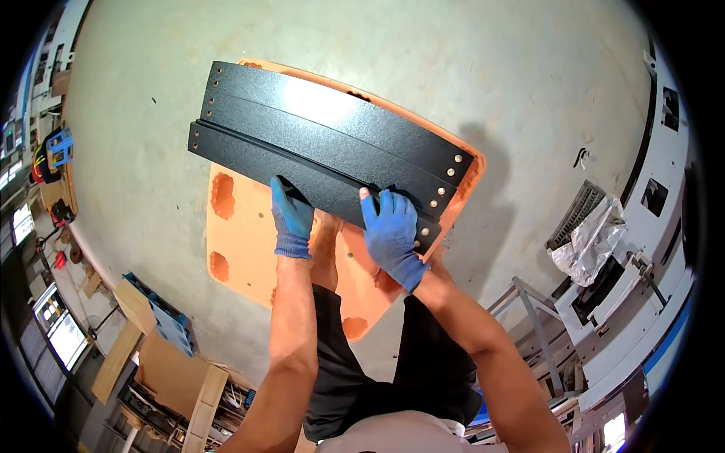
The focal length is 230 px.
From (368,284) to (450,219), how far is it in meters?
0.453

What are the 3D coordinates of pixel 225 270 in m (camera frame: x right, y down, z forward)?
(-0.657, 0.269, 1.121)

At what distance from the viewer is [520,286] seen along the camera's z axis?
0.969 meters

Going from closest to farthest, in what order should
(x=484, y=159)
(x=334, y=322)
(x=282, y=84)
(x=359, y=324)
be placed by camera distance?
(x=282, y=84), (x=334, y=322), (x=484, y=159), (x=359, y=324)

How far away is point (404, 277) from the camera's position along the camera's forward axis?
39.3cm

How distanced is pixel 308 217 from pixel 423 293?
0.261 metres

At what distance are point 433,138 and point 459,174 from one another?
0.090 m

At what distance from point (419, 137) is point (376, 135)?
84 millimetres

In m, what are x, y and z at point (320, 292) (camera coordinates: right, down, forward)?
(-0.058, 0.163, 0.510)

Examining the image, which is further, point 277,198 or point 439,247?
point 439,247

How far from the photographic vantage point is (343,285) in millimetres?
1019

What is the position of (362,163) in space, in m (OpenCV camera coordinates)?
(0.031, -0.115, 0.451)

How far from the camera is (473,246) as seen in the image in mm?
1015

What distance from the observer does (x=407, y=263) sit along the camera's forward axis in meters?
0.397

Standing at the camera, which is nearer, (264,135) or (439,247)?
(264,135)

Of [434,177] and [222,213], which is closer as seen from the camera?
[434,177]

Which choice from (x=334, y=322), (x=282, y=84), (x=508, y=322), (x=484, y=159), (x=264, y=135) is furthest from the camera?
(x=508, y=322)

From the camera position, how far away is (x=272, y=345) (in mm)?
324

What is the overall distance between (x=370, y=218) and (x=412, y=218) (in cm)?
7.8

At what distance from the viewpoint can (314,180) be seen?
1.443 ft

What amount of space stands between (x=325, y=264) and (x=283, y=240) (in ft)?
0.799

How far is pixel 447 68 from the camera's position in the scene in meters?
0.666

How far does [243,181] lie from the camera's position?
2.890 feet
